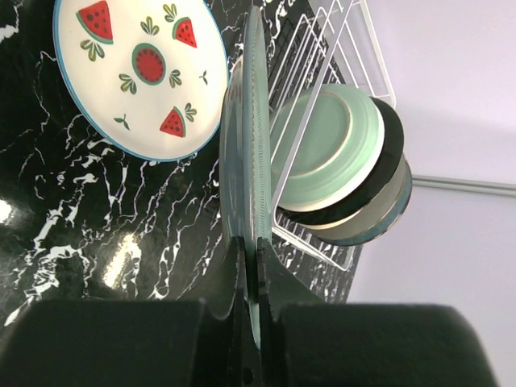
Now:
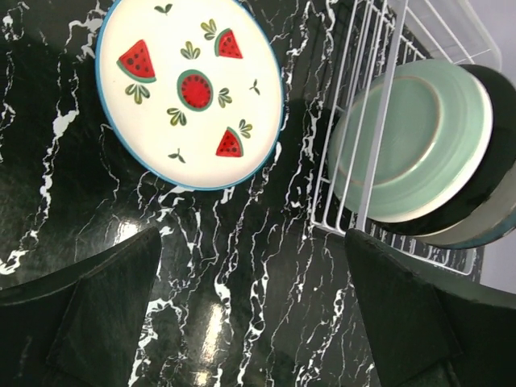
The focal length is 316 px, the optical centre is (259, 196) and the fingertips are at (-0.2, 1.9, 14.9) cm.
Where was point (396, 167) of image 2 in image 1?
[309, 163]
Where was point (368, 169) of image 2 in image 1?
[287, 161]
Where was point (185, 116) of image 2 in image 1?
[135, 85]
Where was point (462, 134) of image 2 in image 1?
[362, 146]
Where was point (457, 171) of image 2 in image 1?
[353, 175]
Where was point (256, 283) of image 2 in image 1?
[168, 249]
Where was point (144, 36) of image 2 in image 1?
out of view
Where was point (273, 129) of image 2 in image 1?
[215, 118]
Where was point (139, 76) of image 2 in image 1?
[97, 34]
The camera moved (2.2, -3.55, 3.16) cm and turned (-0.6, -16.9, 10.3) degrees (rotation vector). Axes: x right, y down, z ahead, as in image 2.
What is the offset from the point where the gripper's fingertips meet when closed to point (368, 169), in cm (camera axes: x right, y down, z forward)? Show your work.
Same point in image 1: (287, 161)
Lens distortion: small
Corrected for the turn = (287, 161) rotated by (0.6, 16.9, -10.3) degrees = (378, 141)
Disparity in y = 141 - 169 = -28 px
Pixels from centre = 141 - 196 = -55 px
Depth = (focal length · move down - pixels from centre · move ahead) / disparity = (316 · (-3.55) - (-55) · 3.16) / (-28) = (-1121.8 - (-173.8)) / (-28) = -948 / (-28) = 33.9 cm
Right of the camera = (x - centre x) · depth / focal length = (368 - 259) · 33.9 / 316 = 11.7 cm
Down from the camera = (y - centre y) · depth / focal length = (169 - 196) · 33.9 / 316 = -2.9 cm
Offset = (right, down, depth) - fingertips = (11.7, -2.9, 33.9) - (-0.2, 1.9, 14.9) = (11.9, -4.8, 19.0) cm
Is that point where the fingertips would close? no
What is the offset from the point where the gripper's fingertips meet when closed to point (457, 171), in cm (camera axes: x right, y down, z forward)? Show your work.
Same point in image 1: (353, 175)
Lens distortion: small
Corrected for the turn = (353, 175) rotated by (0.6, 16.9, -10.3) degrees = (461, 140)
Disparity in y = 140 - 171 = -31 px
Pixels from centre = 140 - 196 = -56 px
Depth = (focal length · move down - pixels from centre · move ahead) / disparity = (316 · (-3.55) - (-56) · 3.16) / (-31) = (-1121.8 - (-176.96)) / (-31) = -944.84 / (-31) = 30.5 cm
Right of the camera ≈ 19.5 cm
Down from the camera ≈ -2.5 cm
Offset = (right, down, depth) - fingertips = (19.5, -2.5, 30.5) - (-0.2, 1.9, 14.9) = (19.7, -4.4, 15.6) cm
Is that point where the fingertips would close? no
